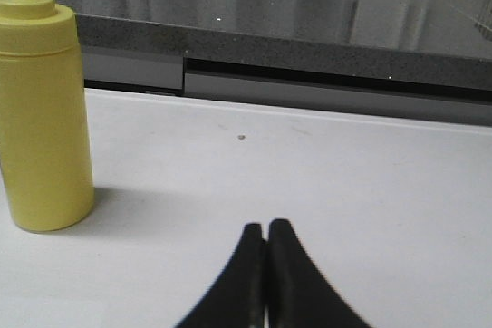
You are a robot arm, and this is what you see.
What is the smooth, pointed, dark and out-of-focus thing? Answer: The gripper's fingers
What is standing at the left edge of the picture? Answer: A yellow bottle or similar container
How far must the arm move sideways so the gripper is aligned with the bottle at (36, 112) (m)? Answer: With respect to the gripper tips, the lateral displacement of the bottle at (36, 112) is 0.15 meters to the left.
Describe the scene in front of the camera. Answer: A mostly bare white surface fills the view, with a yellow bottle-shaped container standing on it at the left. Dark, blurry gripper fingers reach in from the bottom edge. Behind the white surface there is a dark grey ledge with a shiny top.
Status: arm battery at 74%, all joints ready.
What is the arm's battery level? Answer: 74%
